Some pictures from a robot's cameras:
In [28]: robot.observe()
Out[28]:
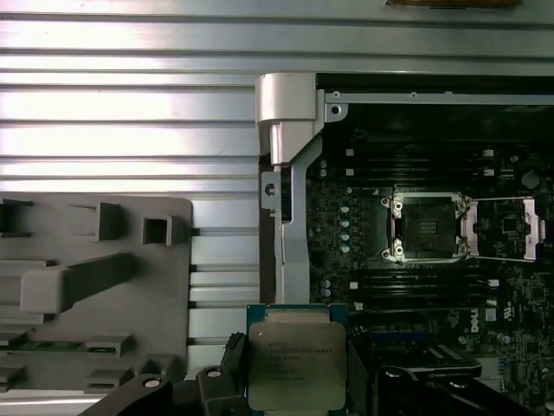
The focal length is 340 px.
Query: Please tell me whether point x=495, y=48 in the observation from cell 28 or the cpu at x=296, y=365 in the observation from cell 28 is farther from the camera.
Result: Point x=495, y=48 in the observation from cell 28.
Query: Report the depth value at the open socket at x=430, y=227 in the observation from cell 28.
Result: 36.5 centimetres.
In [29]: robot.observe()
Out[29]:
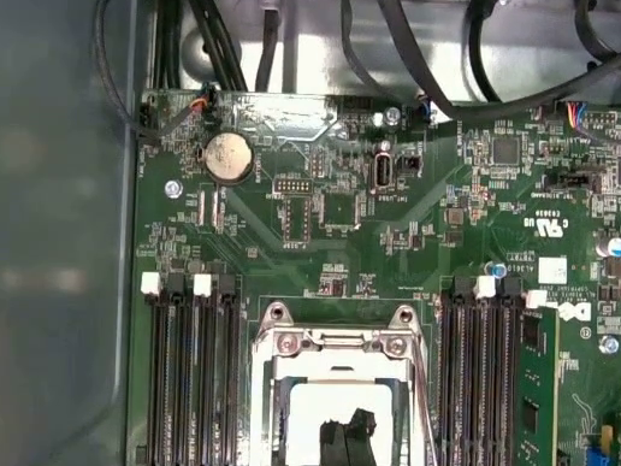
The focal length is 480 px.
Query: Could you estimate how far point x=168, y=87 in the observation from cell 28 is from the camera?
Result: 37.9 centimetres.
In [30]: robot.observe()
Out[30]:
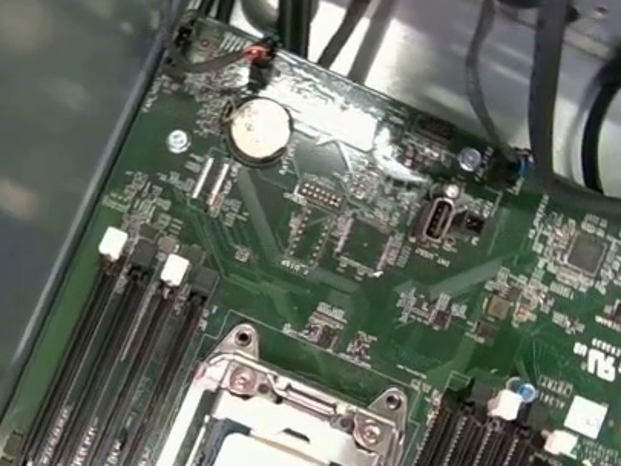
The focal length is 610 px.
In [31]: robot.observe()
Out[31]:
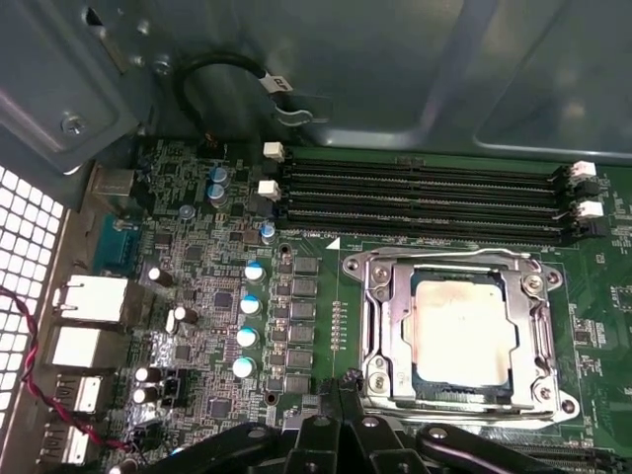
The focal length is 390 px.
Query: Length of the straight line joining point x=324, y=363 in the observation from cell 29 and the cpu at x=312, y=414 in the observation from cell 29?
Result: 2.2 centimetres.
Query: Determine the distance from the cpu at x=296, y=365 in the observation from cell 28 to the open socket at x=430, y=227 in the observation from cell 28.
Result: 27.2 centimetres.
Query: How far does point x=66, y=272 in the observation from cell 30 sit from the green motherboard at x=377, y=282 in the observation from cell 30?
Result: 10.6 centimetres.
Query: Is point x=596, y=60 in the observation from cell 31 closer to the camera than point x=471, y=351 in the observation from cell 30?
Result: Yes.
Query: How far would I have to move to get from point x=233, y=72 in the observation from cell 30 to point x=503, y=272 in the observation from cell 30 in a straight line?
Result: 11.7 centimetres.
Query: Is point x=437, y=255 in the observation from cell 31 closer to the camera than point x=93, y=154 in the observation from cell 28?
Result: Yes.
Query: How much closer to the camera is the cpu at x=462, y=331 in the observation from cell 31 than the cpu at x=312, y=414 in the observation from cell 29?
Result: 2.8 centimetres.
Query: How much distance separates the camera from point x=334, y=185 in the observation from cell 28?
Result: 36.3 centimetres.
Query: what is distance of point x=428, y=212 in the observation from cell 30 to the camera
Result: 20.7 centimetres.
